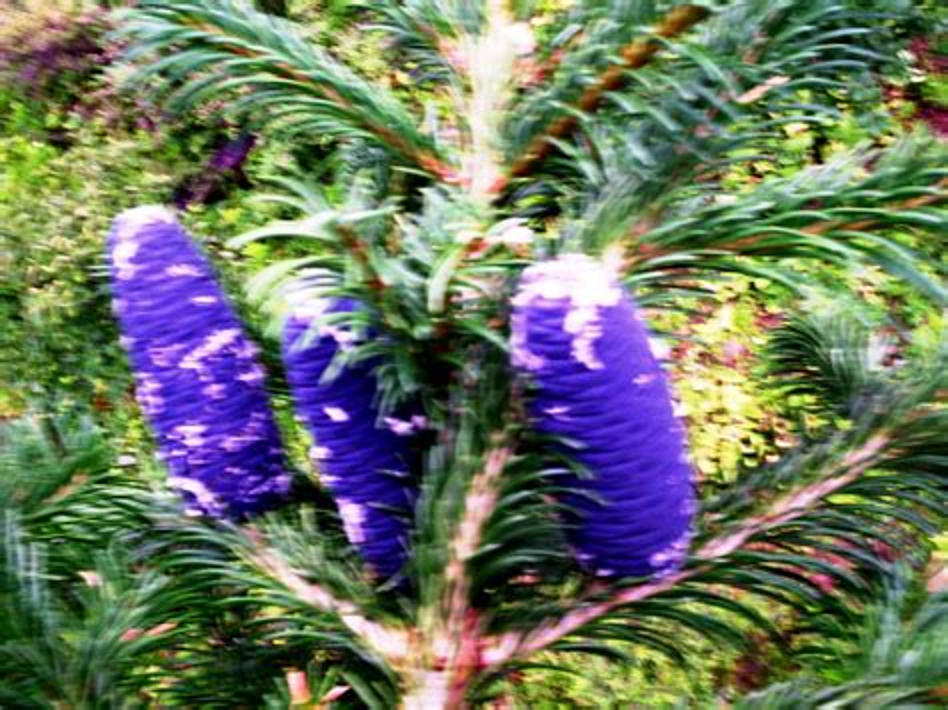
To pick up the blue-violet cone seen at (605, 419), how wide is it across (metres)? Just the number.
0.024
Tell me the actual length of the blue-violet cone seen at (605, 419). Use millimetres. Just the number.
59
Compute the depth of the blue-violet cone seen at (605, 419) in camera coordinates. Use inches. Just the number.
10.5
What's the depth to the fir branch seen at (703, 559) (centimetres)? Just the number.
30.6
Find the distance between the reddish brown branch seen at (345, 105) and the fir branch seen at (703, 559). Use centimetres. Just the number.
12.1
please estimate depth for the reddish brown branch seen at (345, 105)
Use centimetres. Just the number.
31.4
